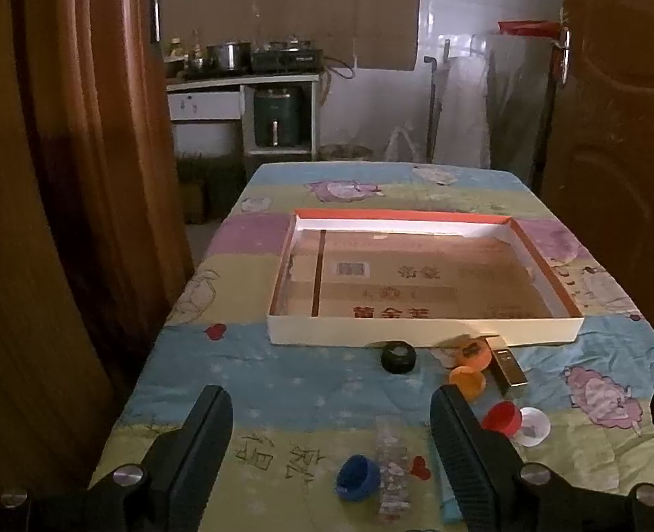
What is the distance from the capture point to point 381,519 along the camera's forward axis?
0.222m

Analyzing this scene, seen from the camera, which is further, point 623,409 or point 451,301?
point 451,301

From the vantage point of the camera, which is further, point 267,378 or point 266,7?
point 266,7

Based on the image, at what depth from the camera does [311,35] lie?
6.605 feet

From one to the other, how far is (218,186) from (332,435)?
2.016 metres

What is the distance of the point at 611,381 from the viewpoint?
12.10 inches

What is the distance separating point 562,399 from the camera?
0.969 ft

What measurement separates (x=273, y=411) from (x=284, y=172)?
0.566m

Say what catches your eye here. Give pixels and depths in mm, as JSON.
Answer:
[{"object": "black cap", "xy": [399, 355], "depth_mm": 337}, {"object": "small gold box", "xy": [510, 369], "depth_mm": 310}, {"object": "red cap", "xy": [501, 416], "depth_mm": 267}, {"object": "pastel cartoon-sheep cloth", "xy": [271, 381], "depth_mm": 325}, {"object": "white cap", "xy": [535, 426], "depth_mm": 267}, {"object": "blue cap", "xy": [356, 477], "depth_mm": 239}]

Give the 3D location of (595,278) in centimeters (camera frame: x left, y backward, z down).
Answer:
(-35.1, -45.9, 1.2)

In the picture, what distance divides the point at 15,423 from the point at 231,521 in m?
0.150

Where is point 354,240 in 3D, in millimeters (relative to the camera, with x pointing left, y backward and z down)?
(-34, -524, -33)

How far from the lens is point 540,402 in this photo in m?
0.295

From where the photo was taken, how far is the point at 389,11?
6.327ft

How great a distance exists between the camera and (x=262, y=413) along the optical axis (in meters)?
0.296

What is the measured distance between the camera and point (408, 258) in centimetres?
48.4

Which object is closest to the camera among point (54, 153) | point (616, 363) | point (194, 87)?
point (54, 153)

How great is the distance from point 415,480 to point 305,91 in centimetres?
187.9
